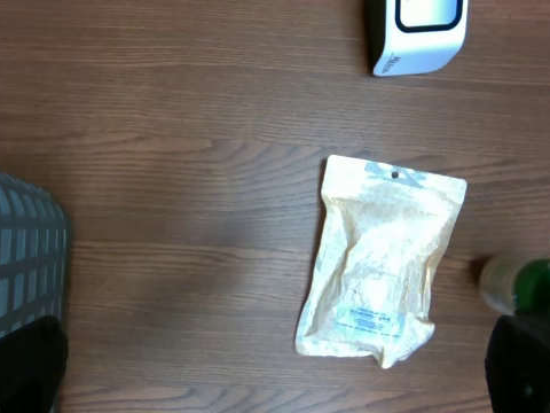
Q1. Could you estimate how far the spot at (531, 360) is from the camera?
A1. Approximately 8.1 centimeters.

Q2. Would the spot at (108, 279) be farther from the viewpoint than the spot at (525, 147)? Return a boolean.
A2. False

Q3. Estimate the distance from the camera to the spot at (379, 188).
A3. Approximately 43.3 centimeters.

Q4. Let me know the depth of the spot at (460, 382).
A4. Approximately 45.5 centimeters.

